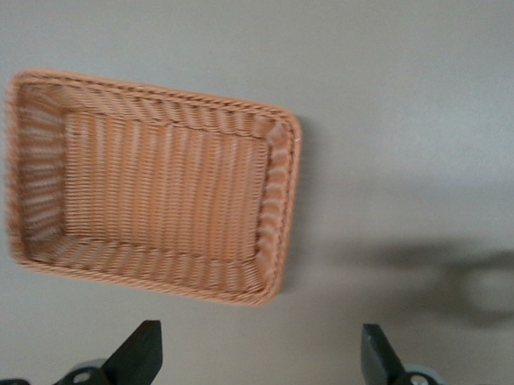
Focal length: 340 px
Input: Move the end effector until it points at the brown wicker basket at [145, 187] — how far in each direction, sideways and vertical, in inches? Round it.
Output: left by 7in, then up by 3in
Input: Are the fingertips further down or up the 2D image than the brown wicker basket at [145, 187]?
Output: down
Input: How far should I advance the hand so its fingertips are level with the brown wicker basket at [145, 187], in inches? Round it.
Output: 12in
